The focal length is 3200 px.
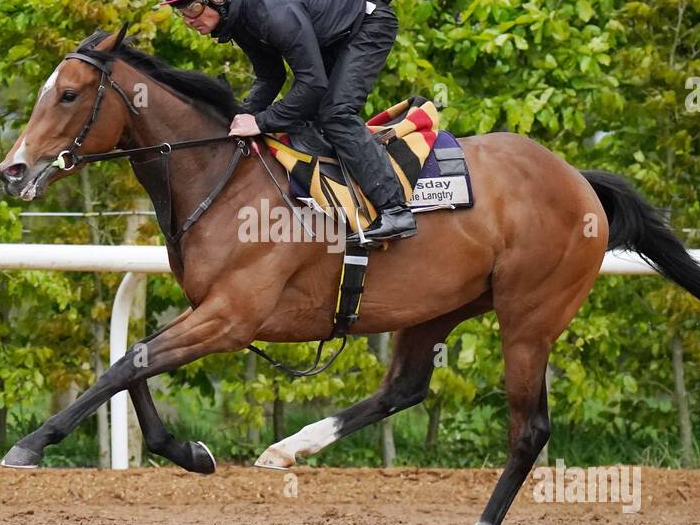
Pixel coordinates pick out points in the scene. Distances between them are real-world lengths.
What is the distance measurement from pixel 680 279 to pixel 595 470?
2464mm

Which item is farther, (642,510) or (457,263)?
(642,510)

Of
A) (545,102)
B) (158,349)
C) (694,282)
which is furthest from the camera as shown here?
(545,102)

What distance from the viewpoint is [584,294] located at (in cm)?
1433

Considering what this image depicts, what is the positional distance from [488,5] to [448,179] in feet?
14.9

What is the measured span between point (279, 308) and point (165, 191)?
0.68 m

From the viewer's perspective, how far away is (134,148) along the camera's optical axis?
1324cm

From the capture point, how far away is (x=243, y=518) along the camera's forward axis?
15.0 meters

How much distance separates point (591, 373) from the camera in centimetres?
1843

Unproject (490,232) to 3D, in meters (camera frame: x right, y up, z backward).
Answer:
(0.60, 0.13, -13.70)

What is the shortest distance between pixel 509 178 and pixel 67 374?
4596 mm

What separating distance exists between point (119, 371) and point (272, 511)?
3.17 meters

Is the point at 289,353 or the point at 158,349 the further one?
the point at 289,353

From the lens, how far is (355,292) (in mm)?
13205

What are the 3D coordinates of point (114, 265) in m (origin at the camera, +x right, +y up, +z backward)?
(-1.20, -0.02, -16.29)

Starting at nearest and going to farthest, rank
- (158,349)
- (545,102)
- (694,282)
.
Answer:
(158,349) → (694,282) → (545,102)

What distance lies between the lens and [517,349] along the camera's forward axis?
45.7 ft

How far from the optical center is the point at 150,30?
17.2 m

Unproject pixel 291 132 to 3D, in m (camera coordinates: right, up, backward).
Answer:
(-0.24, 0.54, -13.25)

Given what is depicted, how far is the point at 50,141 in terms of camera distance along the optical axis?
12654mm

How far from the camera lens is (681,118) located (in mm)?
18149

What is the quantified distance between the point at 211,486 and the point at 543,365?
9.00 ft

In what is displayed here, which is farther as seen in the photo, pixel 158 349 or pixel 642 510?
pixel 642 510
